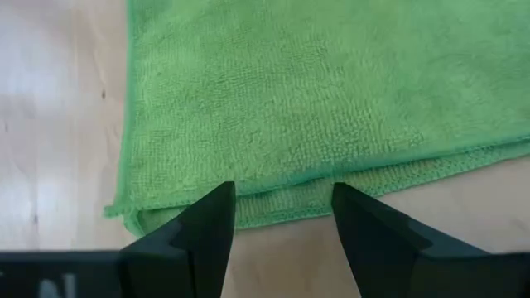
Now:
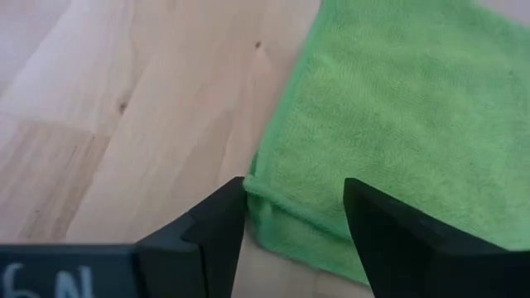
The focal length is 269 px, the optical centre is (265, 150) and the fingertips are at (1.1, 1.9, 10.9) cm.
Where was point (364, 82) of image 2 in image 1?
[192, 51]
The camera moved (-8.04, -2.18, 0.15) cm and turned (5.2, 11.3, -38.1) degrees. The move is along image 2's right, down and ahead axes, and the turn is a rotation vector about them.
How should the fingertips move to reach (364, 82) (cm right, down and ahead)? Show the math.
Match in image 1: (192, 51)
Lens distortion: small
With the camera's turn undone = (192, 51) rotated by (-5.2, -11.3, 38.1) degrees = (211, 31)
Shift in x = 211 − 364 = -153 px
Pixels from centre = 211 − 265 = -54 px
Depth = (focal length × move right − pixels from centre × move ahead) ÷ shift = (269 × (-8.04) − (-54) × 0.15) ÷ (-153) = (-2162.76 − (-8.1)) ÷ (-153) = -2154.66 ÷ (-153) = 14.1 cm
Right of the camera = (x − centre x) × depth ÷ focal length = (364 − 265) × 14.1 ÷ 269 = 5.2 cm
Down from the camera = (y − centre y) × depth ÷ focal length = (82 − 150) × 14.1 ÷ 269 = -3.6 cm
Offset = (right, down, depth) − fingertips = (5.2, -3.6, 14.1) − (1.1, 1.9, 10.9) = (4.1, -5.5, 3.2) cm
Would closing now pinch that exact spot? no
